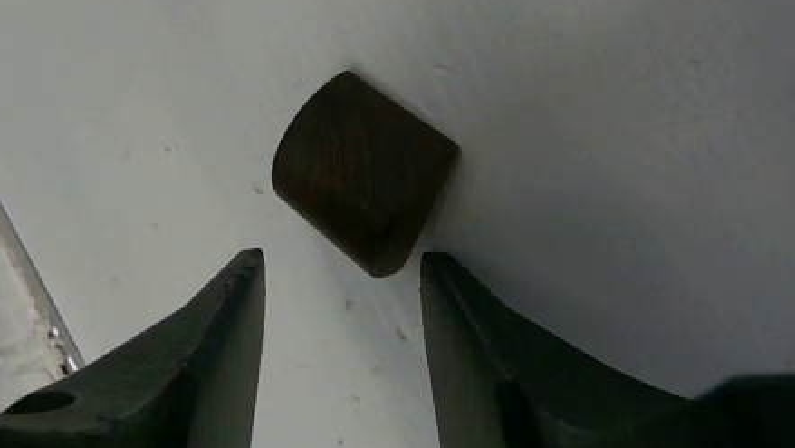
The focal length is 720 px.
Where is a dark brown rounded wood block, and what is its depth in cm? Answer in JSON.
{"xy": [359, 167], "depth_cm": 13.7}
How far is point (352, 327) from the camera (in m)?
0.18
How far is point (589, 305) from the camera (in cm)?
13.1
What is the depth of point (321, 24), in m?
0.15
